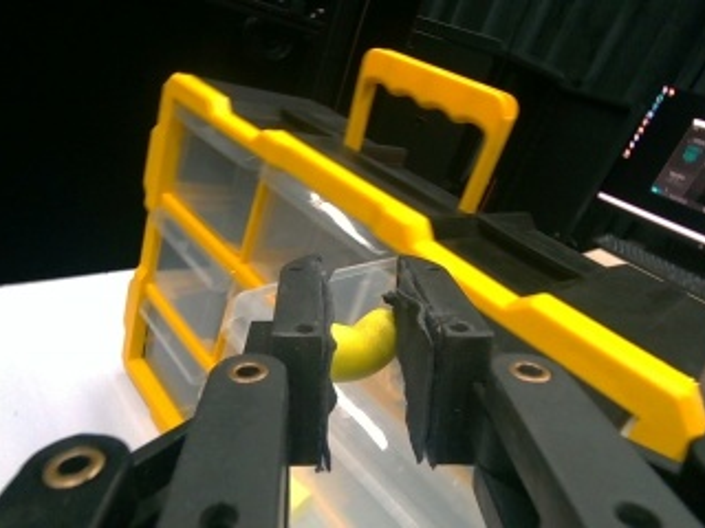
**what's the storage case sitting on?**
a white surface

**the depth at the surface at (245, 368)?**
About 7.2 cm.

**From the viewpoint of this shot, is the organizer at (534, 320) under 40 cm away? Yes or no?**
yes

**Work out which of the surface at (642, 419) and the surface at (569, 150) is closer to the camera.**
The surface at (642, 419) is nearer the lens.

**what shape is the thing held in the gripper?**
curved, like a small banana

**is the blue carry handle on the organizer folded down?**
The organizer's handle is yellow, and it's standing up.

